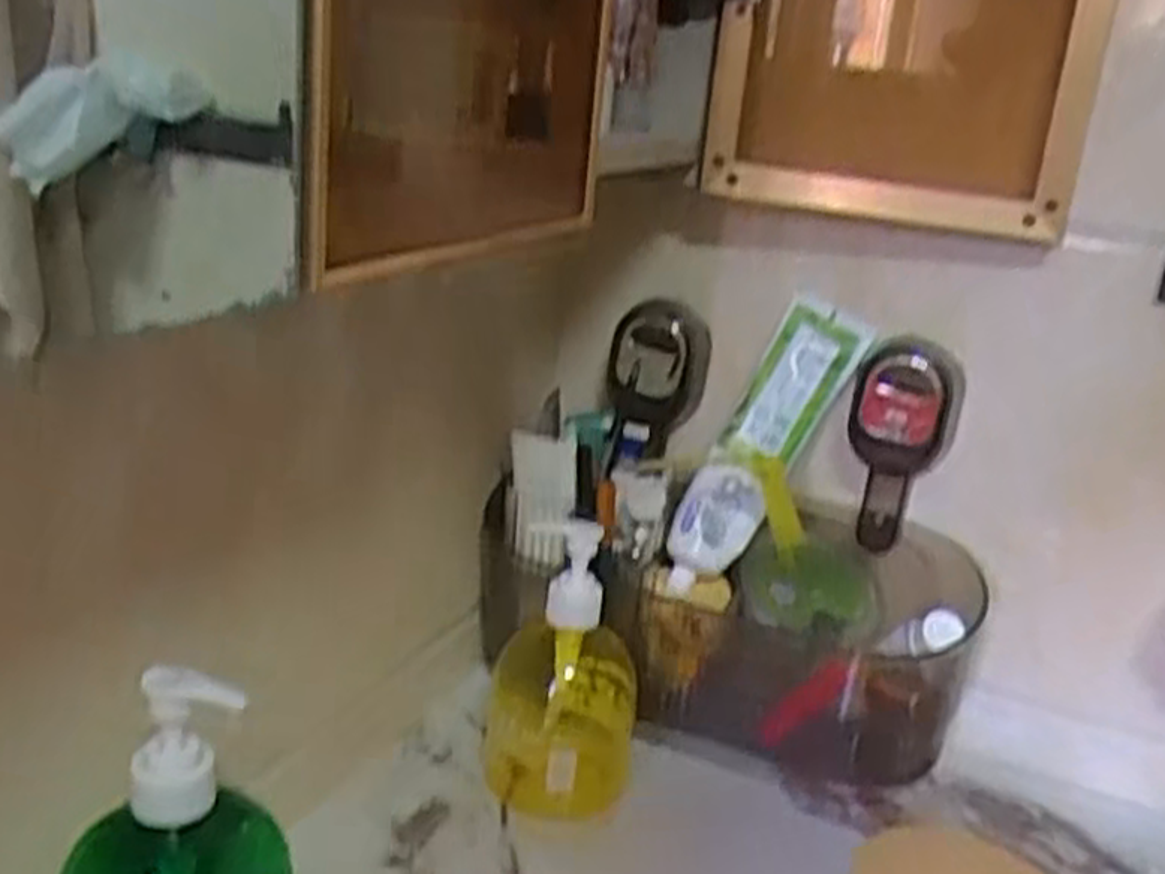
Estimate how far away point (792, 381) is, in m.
0.736
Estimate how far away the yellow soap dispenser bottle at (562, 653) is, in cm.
69.5
